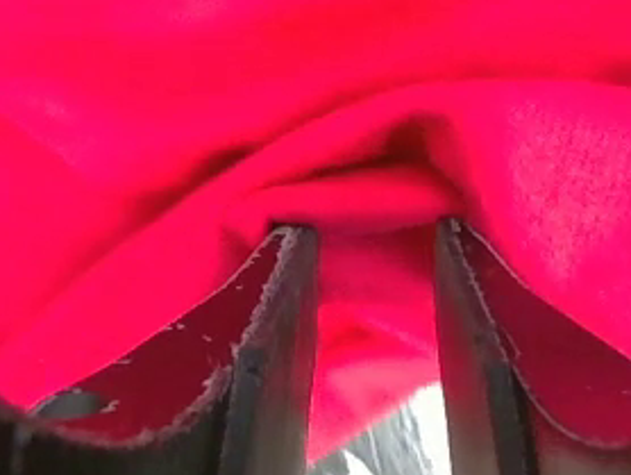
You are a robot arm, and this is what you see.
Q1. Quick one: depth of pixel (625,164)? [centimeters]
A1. About 15.1 cm

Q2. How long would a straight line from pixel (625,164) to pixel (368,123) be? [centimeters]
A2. About 4.5 cm

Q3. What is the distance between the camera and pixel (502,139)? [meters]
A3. About 0.150 m

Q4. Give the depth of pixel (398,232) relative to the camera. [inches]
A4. About 6.5 in

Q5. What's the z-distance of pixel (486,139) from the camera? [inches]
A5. About 5.9 in

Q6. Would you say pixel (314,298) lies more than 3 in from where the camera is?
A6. Yep

